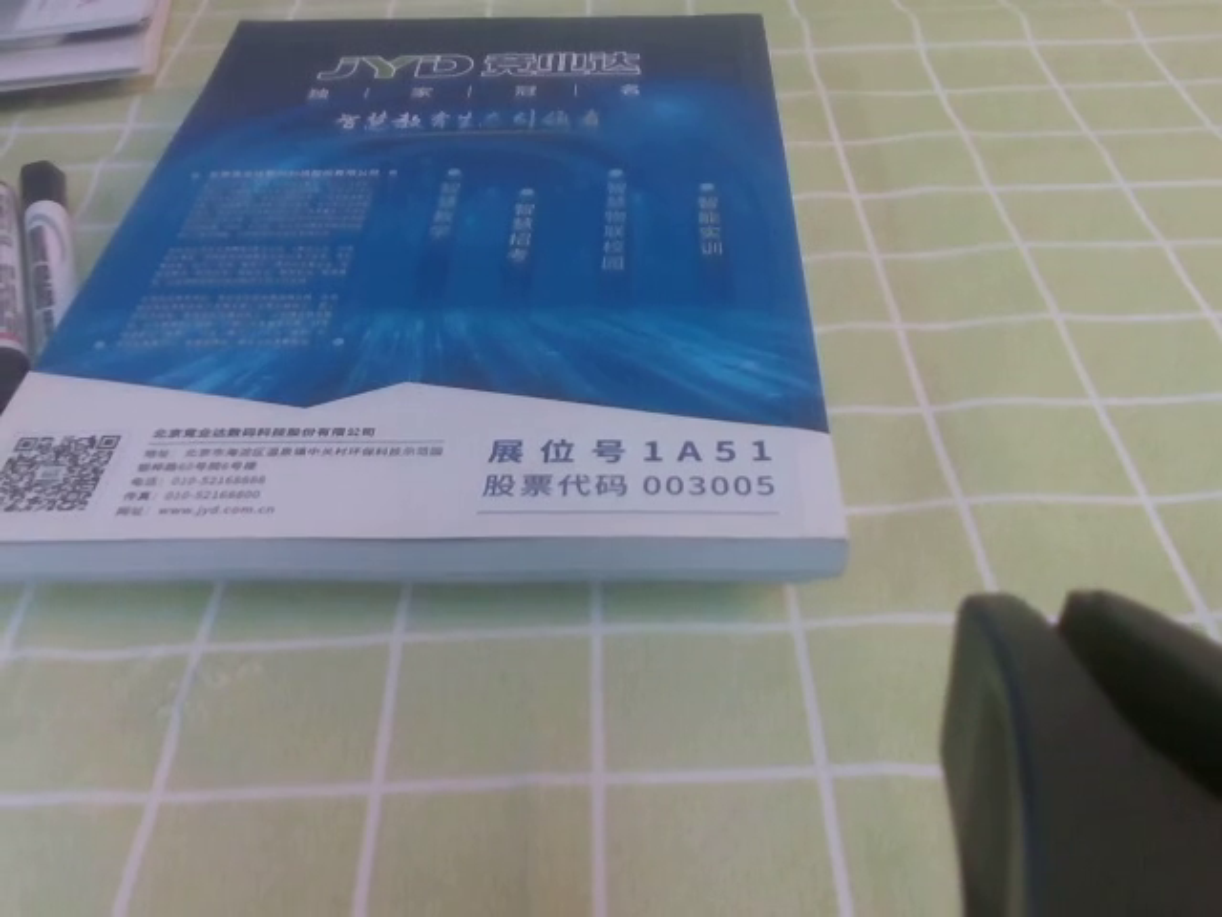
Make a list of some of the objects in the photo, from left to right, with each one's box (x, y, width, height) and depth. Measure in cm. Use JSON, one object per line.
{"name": "blue book", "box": [0, 15, 846, 566], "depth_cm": 33.0}
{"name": "marker pen", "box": [21, 160, 55, 197], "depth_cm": 40.1}

